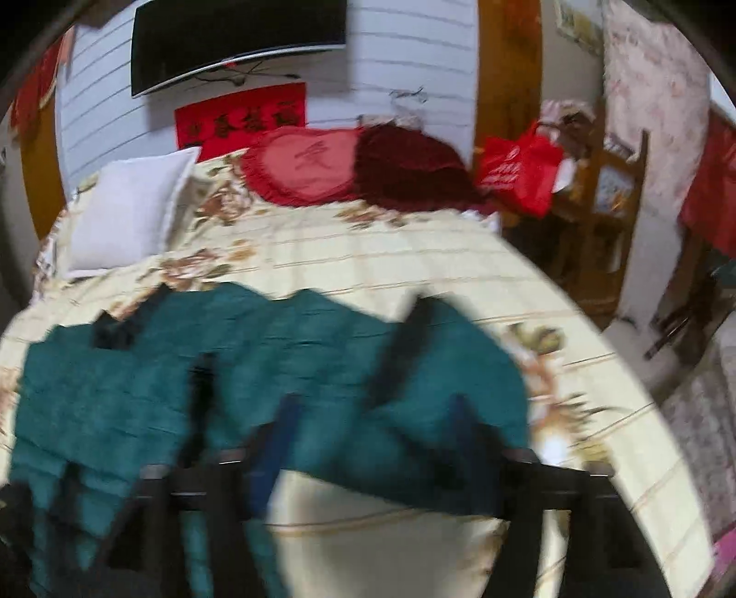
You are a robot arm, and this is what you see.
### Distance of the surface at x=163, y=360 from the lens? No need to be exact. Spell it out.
Two hundred sixty-one millimetres.

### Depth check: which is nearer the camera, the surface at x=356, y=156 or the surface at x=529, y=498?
The surface at x=529, y=498.

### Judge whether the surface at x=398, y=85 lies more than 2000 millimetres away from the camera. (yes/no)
No.

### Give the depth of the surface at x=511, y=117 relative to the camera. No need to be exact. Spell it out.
Eight hundred forty-two millimetres.

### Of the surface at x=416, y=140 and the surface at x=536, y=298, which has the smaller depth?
The surface at x=536, y=298.

